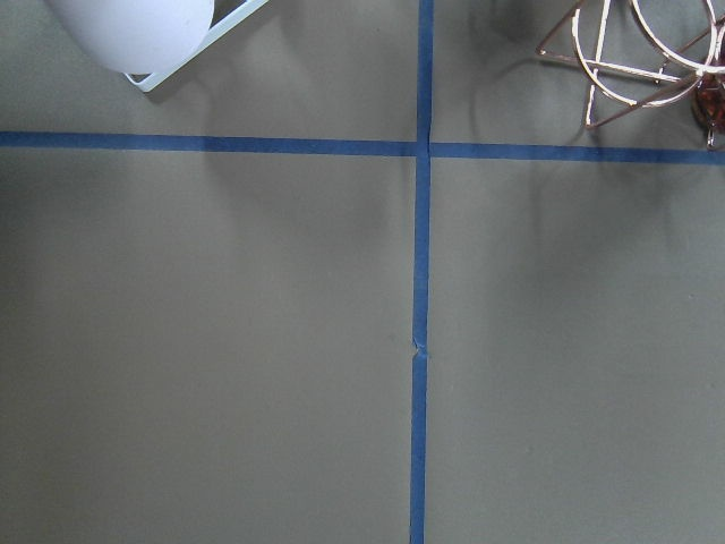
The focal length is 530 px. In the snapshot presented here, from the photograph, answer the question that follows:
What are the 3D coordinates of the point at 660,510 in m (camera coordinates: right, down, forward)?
(0.210, 0.166, 0.370)

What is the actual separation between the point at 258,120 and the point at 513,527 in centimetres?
32.7

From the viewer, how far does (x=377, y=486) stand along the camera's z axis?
359 millimetres

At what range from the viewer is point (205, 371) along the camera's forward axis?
1.151 ft

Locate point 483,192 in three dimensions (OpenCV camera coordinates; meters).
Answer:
(0.081, -0.056, 0.357)

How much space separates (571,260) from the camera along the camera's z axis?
36.2cm

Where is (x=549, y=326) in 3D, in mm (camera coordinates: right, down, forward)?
(128, 36, 362)

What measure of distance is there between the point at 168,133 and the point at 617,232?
31.0 centimetres

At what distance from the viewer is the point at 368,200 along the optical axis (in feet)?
1.16

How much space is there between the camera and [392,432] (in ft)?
1.18

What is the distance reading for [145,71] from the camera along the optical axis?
25.8 cm

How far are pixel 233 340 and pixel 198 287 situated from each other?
0.04 m

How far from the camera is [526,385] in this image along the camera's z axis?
36.2cm

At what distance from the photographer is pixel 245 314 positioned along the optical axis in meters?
0.35

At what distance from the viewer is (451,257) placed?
14.07 inches

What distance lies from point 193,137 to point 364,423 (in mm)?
222

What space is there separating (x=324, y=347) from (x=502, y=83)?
0.21 m

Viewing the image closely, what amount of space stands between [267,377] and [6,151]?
22.5 cm
